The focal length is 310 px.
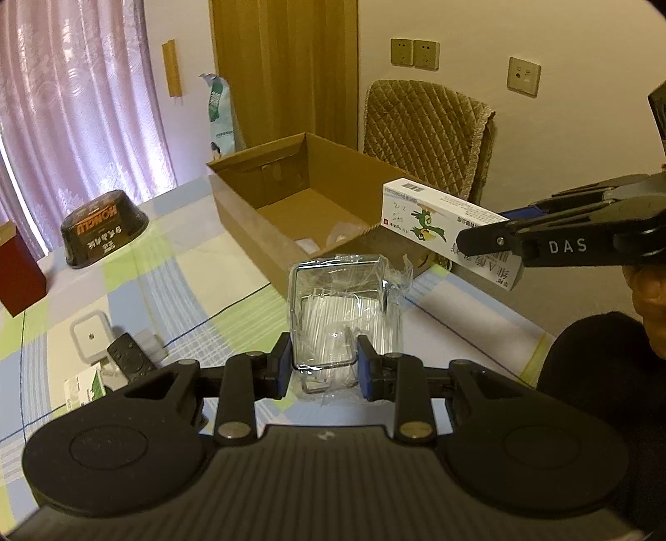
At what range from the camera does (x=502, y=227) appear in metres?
0.164

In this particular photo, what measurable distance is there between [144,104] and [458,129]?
51.98 inches

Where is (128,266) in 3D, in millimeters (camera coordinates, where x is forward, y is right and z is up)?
(486, -360, 0)

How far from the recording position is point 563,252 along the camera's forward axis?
0.113 meters

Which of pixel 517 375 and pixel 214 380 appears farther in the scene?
pixel 517 375

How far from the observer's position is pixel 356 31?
0.807 meters

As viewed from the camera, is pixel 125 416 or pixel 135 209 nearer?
pixel 125 416

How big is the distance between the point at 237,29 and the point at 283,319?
27.71 inches

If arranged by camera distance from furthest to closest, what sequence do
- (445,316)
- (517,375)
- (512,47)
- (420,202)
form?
(512,47), (445,316), (517,375), (420,202)

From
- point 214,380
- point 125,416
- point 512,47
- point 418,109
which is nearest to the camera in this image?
point 125,416

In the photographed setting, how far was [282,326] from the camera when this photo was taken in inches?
15.27

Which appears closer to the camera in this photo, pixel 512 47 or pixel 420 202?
pixel 420 202

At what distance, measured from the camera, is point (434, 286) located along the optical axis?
42.6cm

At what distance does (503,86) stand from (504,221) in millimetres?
691

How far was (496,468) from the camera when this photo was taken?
4.3 centimetres

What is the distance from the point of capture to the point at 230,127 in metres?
0.550

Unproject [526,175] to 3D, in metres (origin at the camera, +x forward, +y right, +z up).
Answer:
(0.672, 0.526, 0.238)

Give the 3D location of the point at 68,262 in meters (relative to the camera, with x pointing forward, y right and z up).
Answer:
(0.485, -0.541, 0.007)

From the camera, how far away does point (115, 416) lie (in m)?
0.054

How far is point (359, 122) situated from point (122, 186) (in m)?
1.161

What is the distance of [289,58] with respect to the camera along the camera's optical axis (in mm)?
728

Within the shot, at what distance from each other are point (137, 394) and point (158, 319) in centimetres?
37.7

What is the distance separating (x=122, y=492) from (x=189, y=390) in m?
0.045
